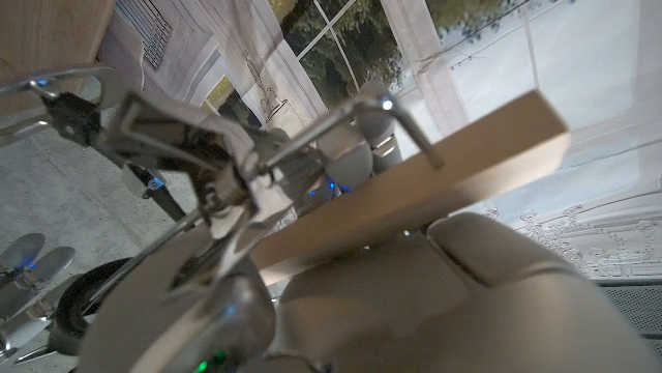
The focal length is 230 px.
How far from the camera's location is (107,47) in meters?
0.552

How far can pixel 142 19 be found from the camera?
484mm

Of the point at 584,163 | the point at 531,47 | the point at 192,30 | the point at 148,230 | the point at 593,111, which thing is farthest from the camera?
the point at 148,230

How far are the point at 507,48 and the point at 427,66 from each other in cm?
8.1

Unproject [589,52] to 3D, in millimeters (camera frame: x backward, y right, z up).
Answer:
(-246, 281, 137)

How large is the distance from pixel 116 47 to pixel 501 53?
770 mm

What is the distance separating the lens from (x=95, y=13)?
45.7cm

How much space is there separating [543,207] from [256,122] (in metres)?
0.567

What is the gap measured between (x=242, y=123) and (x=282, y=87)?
18.1 cm

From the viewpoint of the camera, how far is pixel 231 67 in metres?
0.480

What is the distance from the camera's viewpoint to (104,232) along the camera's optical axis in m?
0.636

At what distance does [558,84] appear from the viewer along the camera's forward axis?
0.272m

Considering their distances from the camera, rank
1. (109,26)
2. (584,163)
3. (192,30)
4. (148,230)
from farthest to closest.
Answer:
(148,230), (109,26), (192,30), (584,163)

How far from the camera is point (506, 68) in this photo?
0.884ft

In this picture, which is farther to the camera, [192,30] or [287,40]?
[192,30]

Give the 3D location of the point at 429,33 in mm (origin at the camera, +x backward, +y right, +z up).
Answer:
(-273, 123, 173)

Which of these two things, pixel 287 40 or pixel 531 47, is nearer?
pixel 531 47

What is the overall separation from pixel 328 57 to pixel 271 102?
0.493ft

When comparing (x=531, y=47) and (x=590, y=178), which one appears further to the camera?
(x=590, y=178)

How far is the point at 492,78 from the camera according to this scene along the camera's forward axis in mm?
279

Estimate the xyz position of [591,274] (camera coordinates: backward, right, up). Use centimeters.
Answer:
(-41.7, 47.9, -13.5)

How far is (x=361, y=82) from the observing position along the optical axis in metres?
0.345

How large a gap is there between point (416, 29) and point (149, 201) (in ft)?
2.752
